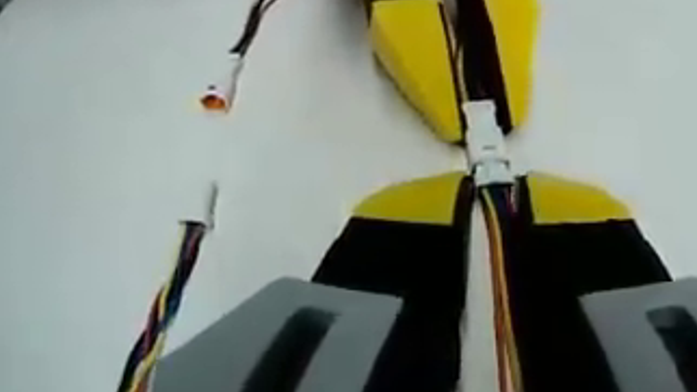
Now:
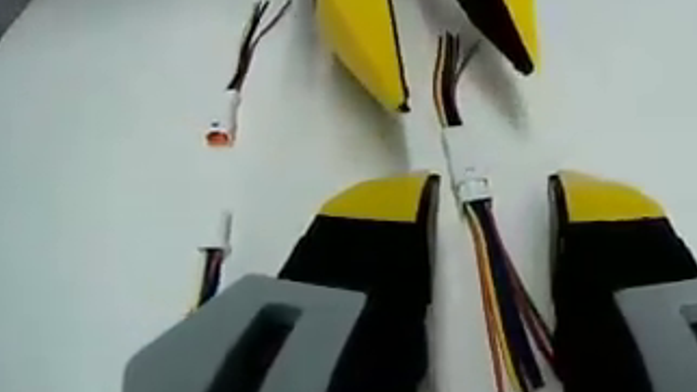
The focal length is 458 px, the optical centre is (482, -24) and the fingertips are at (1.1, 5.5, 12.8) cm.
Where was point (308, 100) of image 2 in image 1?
[316, 70]
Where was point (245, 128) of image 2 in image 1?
[244, 95]
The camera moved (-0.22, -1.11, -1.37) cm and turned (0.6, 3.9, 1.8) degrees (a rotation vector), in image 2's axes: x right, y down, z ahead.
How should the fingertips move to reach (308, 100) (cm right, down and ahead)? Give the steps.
In image 1: (316, 70)
Lens distortion: too large to triangulate
Depth by eye ≈ 17.7 cm
Right of the camera ≈ -7.3 cm
Down from the camera ≈ 5.2 cm
From the fingertips = (right, down, depth) − fingertips = (-7.3, 5.2, 17.7) − (1.1, 5.5, 12.8) = (-8.4, -0.3, 4.9) cm
Would the fingertips close on that exact spot? no
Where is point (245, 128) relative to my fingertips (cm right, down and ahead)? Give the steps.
In image 1: (244, 95)
Lens distortion: too large to triangulate
Depth by eye ≈ 15.8 cm
Right of the camera ≈ -9.5 cm
Down from the camera ≈ 6.1 cm
From the fingertips = (right, down, depth) − fingertips = (-9.5, 6.1, 15.8) − (1.1, 5.5, 12.8) = (-10.6, 0.6, 3.0) cm
Would the fingertips close on that exact spot? no
